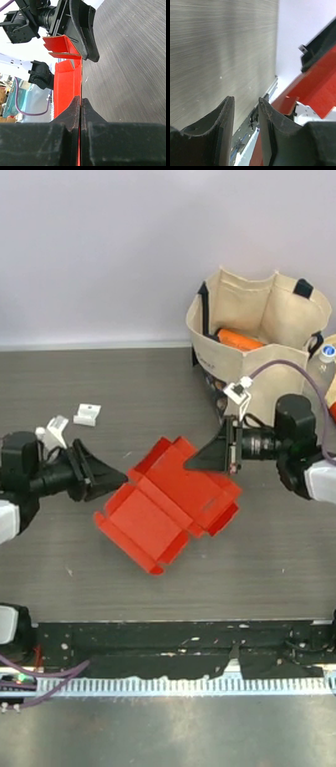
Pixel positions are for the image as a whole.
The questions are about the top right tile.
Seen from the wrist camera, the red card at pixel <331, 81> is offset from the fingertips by 0.09 metres right.
